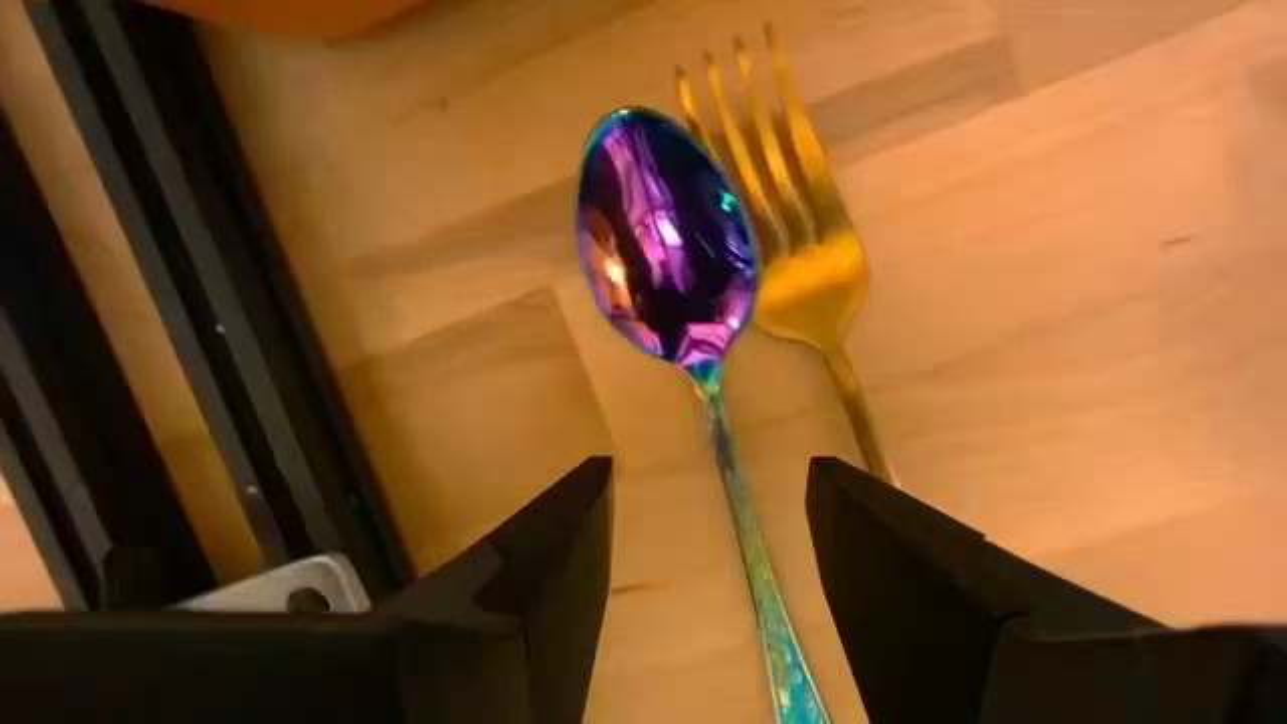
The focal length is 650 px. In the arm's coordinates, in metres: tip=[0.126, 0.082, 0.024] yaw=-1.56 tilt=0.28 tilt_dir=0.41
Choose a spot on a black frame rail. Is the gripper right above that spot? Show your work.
Black frame rail: pixel (123, 49)
Going straight down, the gripper lands at: (712, 455)
Offset right in the picture: about -0.107 m
Offset up in the picture: about 0.077 m
Picture right, in the arm's axes = (cos(yaw), sin(yaw)) = (cos(-1.56), sin(-1.56)) = (0.011, -1.000)
Picture up, in the arm's axes = (-sin(yaw), cos(yaw)) = (1.000, 0.011)
Move = offset right * picture right + offset up * picture up = -0.107 * (0.011, -1.000) + 0.077 * (1.000, 0.011) = (0.076, 0.108) m
Target = tip + move = (0.126, 0.082) + (0.076, 0.108) = (0.202, 0.190) m
Length of the move = sqrt(0.076^2 + 0.108^2) = 0.132 m
Lined up (within 0.02 m)? 0.132 >= 0.02, so no
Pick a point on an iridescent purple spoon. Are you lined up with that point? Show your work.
Iridescent purple spoon: pixel (664, 232)
Going straight down, the gripper lands at: (712, 455)
Offset right in the picture: about -0.008 m
Offset up in the picture: about 0.042 m
Picture right, in the arm's axes = (cos(yaw), sin(yaw)) = (cos(-1.56), sin(-1.56)) = (0.011, -1.000)
Picture up, in the arm's axes = (-sin(yaw), cos(yaw)) = (1.000, 0.011)
Move = offset right * picture right + offset up * picture up = -0.008 * (0.011, -1.000) + 0.042 * (1.000, 0.011) = (0.042, 0.008) m
Target = tip + move = (0.126, 0.082) + (0.042, 0.008) = (0.168, 0.090) m
Length of the move = sqrt(0.042^2 + 0.008^2) = 0.043 m
Lined up (within 0.02 m)? 0.043 >= 0.02, so no
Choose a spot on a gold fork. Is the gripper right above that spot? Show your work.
Gold fork: pixel (811, 248)
Going straight down, the gripper lands at: (712, 455)
Offset right in the picture: about 0.018 m
Offset up in the picture: about 0.041 m
Picture right, in the arm's axes = (cos(yaw), sin(yaw)) = (cos(-1.56), sin(-1.56)) = (0.011, -1.000)
Picture up, in the arm's axes = (-sin(yaw), cos(yaw)) = (1.000, 0.011)
Move = offset right * picture right + offset up * picture up = 0.018 * (0.011, -1.000) + 0.041 * (1.000, 0.011) = (0.041, -0.018) m
Target = tip + move = (0.126, 0.082) + (0.041, -0.018) = (0.167, 0.064) m
Length of the move = sqrt(0.041^2 + (-0.018)^2) = 0.045 m
Lined up (within 0.02 m)? 0.045 >= 0.02, so no
